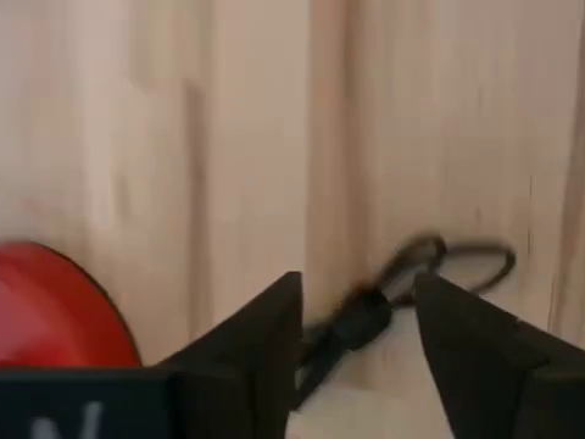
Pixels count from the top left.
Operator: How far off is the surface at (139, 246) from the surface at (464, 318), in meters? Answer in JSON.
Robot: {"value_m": 0.154}
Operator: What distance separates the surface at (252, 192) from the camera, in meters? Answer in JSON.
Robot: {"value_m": 0.165}
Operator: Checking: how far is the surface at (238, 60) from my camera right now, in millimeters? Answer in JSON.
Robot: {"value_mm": 158}
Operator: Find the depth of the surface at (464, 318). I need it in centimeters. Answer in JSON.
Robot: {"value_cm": 7.4}
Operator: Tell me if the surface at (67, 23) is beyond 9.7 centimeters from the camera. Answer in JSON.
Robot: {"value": true}
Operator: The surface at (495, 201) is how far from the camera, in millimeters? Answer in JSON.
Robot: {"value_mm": 134}
